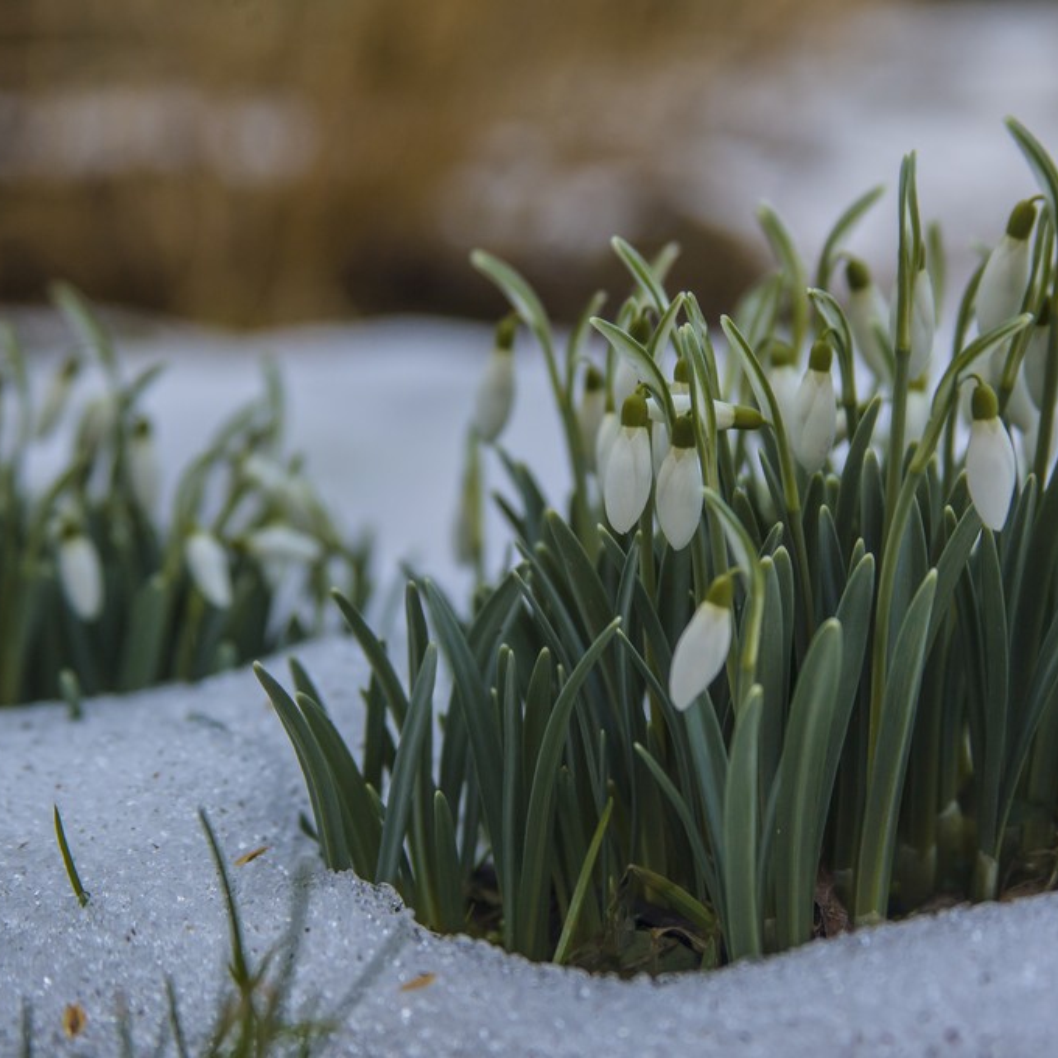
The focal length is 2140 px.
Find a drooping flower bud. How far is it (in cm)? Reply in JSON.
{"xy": [990, 459], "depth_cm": 29.9}
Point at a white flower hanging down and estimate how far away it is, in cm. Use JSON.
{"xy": [1002, 283], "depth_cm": 33.0}
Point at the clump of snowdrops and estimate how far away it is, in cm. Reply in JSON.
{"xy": [858, 609], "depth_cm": 31.7}
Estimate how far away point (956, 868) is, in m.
0.360
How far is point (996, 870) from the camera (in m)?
0.346
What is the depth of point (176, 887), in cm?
33.6
